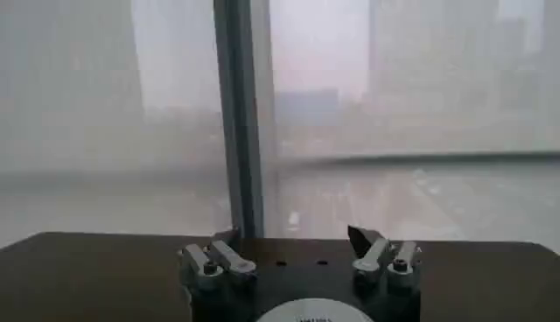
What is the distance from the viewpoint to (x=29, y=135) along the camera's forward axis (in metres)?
0.859

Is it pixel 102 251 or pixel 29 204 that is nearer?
pixel 102 251

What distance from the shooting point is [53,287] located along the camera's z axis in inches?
20.59

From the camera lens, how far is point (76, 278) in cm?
55.1

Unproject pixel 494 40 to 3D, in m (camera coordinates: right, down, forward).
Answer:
(0.521, -0.304, 0.689)

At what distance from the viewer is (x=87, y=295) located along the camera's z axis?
496mm

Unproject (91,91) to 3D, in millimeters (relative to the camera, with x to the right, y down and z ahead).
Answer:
(-557, -215, 824)

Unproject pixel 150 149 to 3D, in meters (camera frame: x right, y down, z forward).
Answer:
(-0.393, -0.047, 0.845)

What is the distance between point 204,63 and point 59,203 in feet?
2.101

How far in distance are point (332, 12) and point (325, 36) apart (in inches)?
2.32

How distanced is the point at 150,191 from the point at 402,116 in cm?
76.1

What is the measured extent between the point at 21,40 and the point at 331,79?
88.6cm

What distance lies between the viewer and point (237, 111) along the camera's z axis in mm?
808

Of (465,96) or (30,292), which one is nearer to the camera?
(30,292)

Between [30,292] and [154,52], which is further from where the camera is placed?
[154,52]

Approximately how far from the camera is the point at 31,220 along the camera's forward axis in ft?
2.973

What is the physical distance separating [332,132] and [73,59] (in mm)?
769

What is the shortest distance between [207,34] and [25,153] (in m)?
0.678

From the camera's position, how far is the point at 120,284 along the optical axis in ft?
1.724

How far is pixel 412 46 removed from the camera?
0.717m

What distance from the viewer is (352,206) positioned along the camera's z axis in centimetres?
81.2
